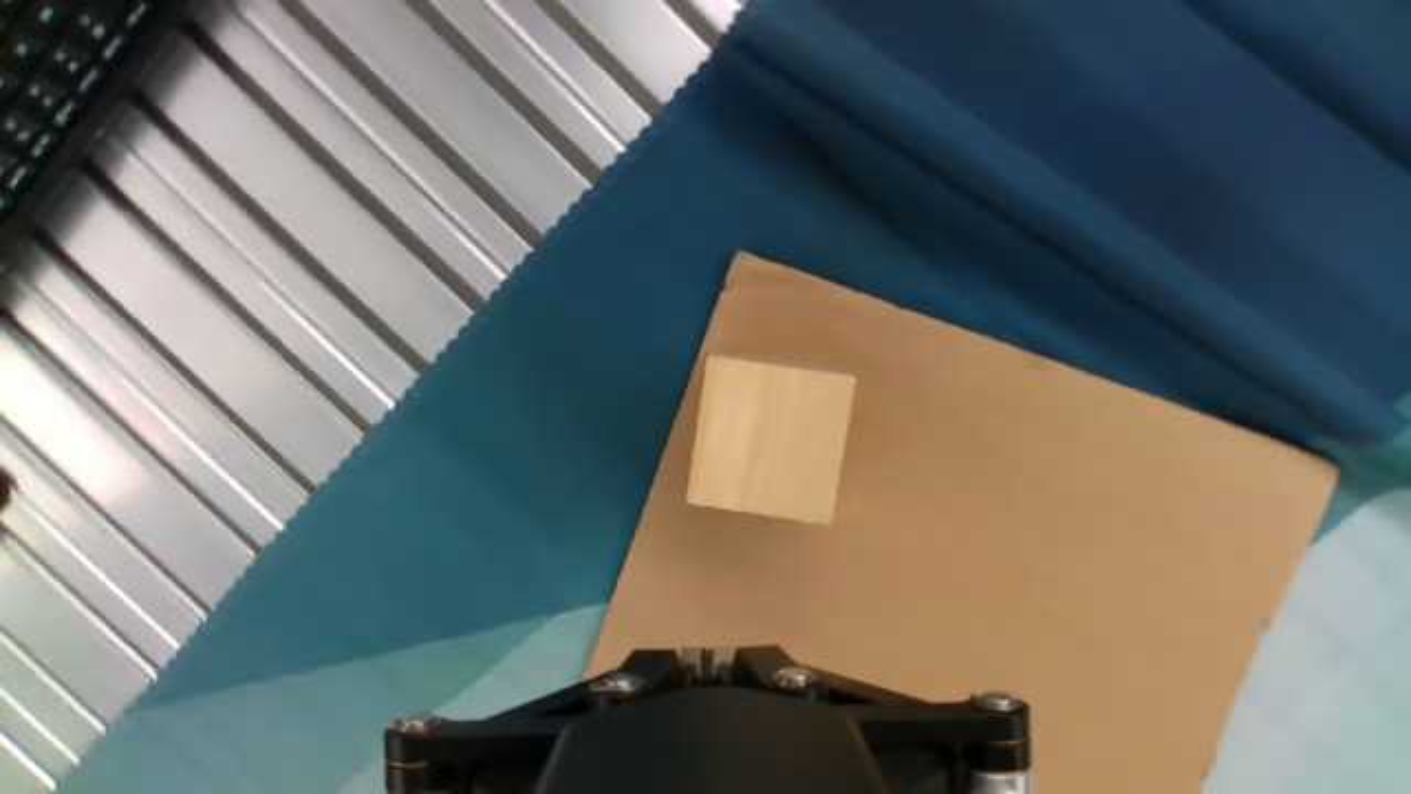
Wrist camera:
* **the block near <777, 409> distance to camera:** 394 mm
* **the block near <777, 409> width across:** 58 mm
